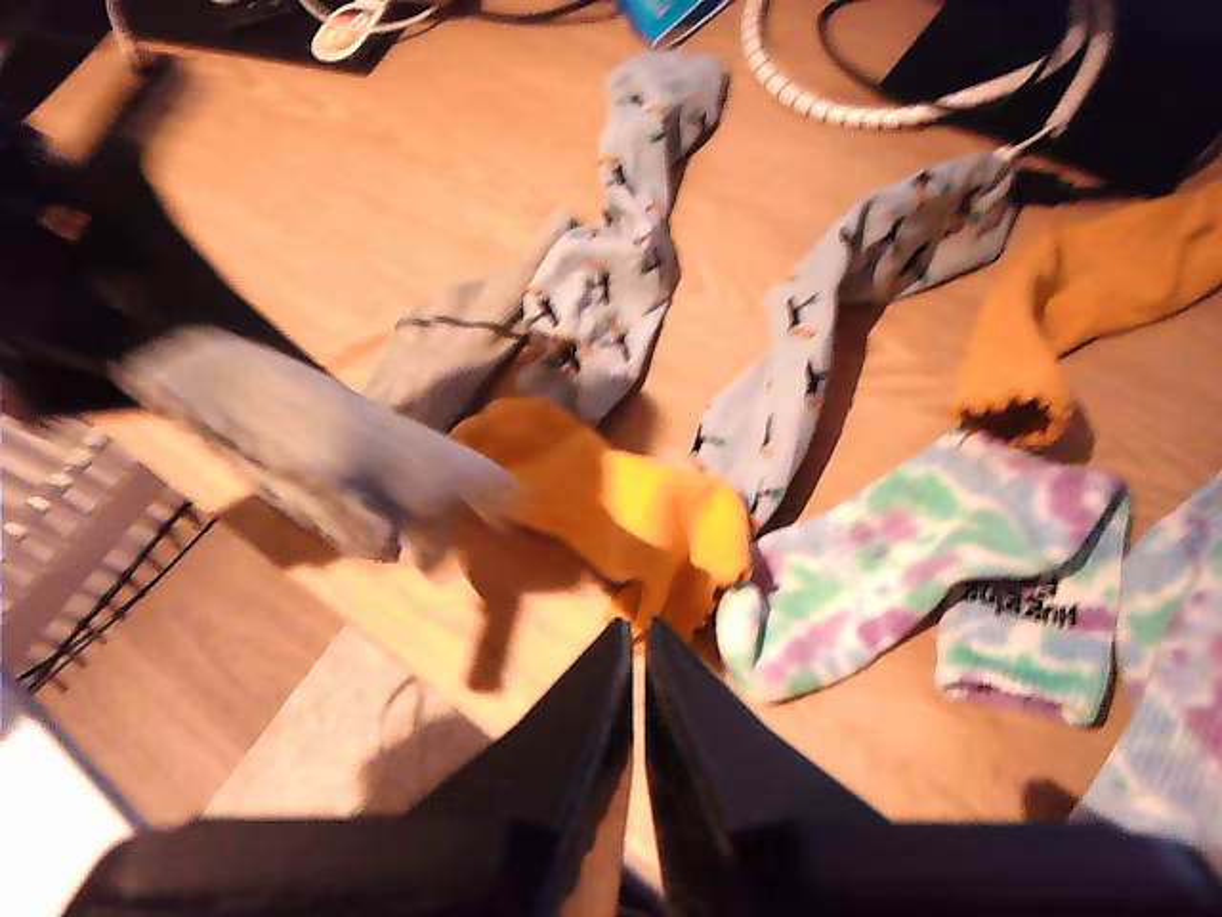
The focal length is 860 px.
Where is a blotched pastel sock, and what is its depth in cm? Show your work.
Location: (969, 511)
Endpoints: (718, 640), (1078, 468)
Apparent span = sqrt((1078 - 718)^2 + (640 - 468)^2) = 399 px
Physical span: about 18.4 cm
Distance = focal length * physical span / apparent span = 860 * 18.4 / 399 = 39.7 cm
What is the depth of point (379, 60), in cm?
66.5
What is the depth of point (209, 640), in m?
1.352
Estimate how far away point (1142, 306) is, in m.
0.446
